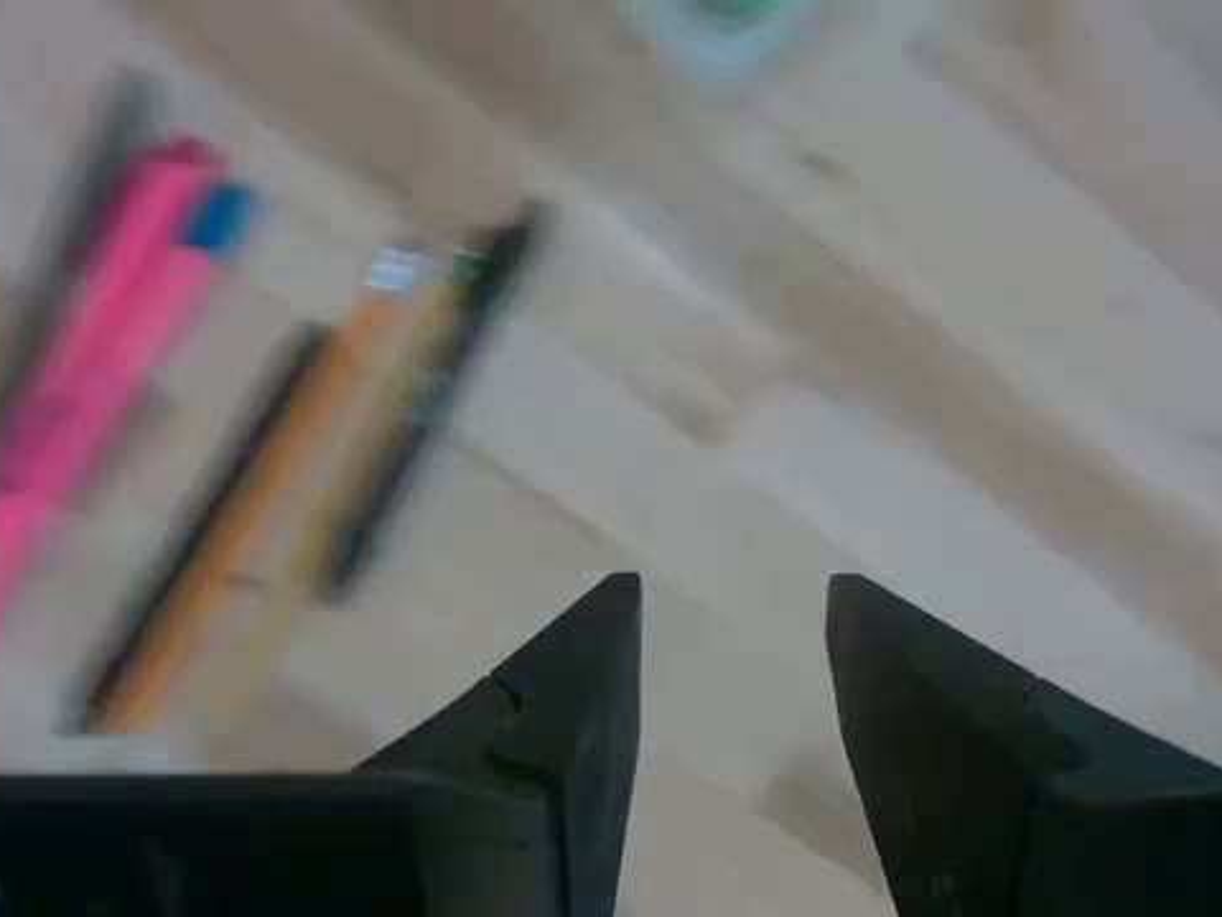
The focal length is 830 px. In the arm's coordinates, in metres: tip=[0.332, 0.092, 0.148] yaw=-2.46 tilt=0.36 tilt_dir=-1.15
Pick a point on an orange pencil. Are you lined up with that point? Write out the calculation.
Orange pencil: at (263, 497)
Where the gripper would land: (643, 513)
Error right in the picture ≈ -0.120 m
Error up in the picture ≈ 0.006 m
Picture right, in the arm's axes = (cos(yaw), sin(yaw)) = (cos(-2.46), sin(-2.46)) = (-0.777, -0.630)
Picture up, in the arm's axes = (-sin(yaw), cos(yaw)) = (0.630, -0.777)
Move = error right · picture right + error up · picture up = -0.120 · (-0.777, -0.630) + 0.006 · (0.630, -0.777) = (0.097, 0.071) m
New position = tip + move = (0.332, 0.092) + (0.097, 0.071) = (0.429, 0.163) m
Distance to move = √(0.097² + 0.071²) = 0.120 m
Lined up (within 0.02 m)? 0.120 ≥ 0.02, so no
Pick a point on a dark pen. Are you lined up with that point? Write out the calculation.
Dark pen: at (431, 393)
Where the gripper would land: (643, 513)
Error right in the picture ≈ -0.068 m
Error up in the picture ≈ 0.040 m
Picture right, in the arm's axes = (cos(yaw), sin(yaw)) = (cos(-2.46), sin(-2.46)) = (-0.777, -0.630)
Picture up, in the arm's axes = (-sin(yaw), cos(yaw)) = (0.630, -0.777)
Move = error right · picture right + error up · picture up = -0.068 · (-0.777, -0.630) + 0.040 · (0.630, -0.777) = (0.078, 0.012) m
New position = tip + move = (0.332, 0.092) + (0.078, 0.012) = (0.410, 0.104) m
Distance to move = √(0.078² + 0.012²) = 0.079 m
Lined up (within 0.02 m)? 0.079 ≥ 0.02, so no
